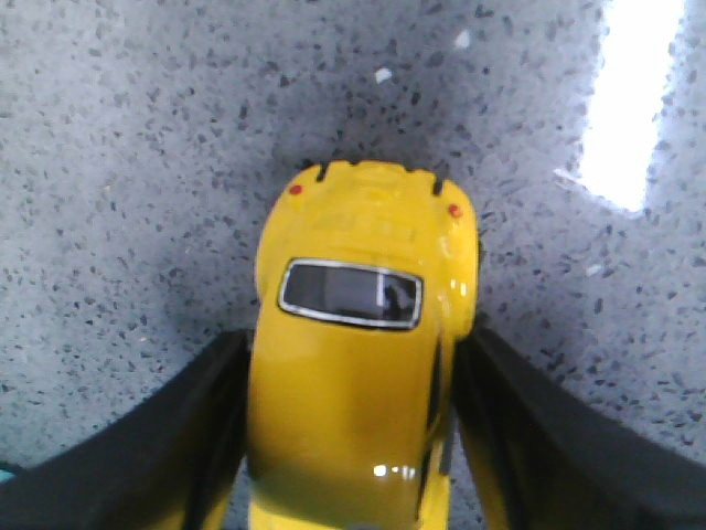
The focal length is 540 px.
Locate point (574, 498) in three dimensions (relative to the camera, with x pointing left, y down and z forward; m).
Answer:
(-0.026, 0.031, 0.065)

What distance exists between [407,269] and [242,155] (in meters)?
0.057

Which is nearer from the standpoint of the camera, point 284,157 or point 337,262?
point 337,262

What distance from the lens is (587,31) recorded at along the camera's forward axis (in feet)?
0.348

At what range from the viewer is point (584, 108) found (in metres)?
0.110

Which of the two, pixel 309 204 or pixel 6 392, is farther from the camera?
pixel 6 392

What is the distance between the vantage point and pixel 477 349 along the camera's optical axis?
0.101m

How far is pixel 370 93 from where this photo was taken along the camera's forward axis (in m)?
0.119

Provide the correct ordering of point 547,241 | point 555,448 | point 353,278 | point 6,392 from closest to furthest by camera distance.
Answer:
point 555,448
point 353,278
point 547,241
point 6,392

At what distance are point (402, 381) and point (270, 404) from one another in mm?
23

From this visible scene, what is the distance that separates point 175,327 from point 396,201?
0.079 meters

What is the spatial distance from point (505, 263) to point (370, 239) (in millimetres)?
40

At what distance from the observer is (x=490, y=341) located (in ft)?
0.335

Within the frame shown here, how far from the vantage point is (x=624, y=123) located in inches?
4.28

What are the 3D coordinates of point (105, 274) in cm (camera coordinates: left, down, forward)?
(6.8, 0.9, 14.9)

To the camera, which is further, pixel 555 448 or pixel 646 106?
pixel 646 106

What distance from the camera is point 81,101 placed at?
0.137 metres

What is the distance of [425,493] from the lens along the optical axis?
99 millimetres

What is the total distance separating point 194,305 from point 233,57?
64 mm

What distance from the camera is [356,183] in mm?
106

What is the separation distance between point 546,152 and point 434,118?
25 mm

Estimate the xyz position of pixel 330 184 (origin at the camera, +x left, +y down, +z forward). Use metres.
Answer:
(0.005, -0.011, 0.108)

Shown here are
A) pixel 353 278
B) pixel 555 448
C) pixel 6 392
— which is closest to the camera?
pixel 555 448
